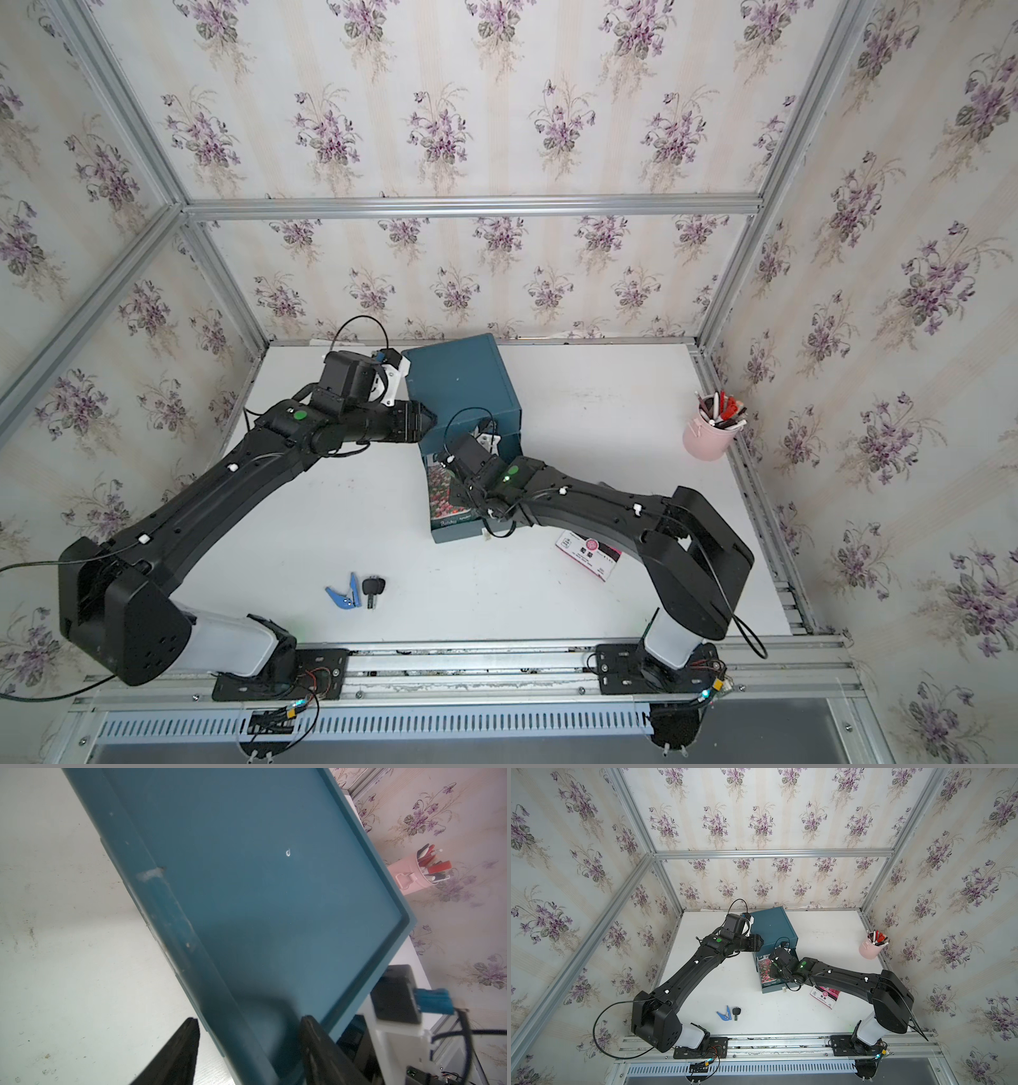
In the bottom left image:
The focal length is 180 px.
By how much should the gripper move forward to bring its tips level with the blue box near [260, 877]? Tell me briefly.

Around 5.1 cm forward.

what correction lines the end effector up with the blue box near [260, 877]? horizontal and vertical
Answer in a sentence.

Shift 0.6 cm to the right and 6.1 cm up.

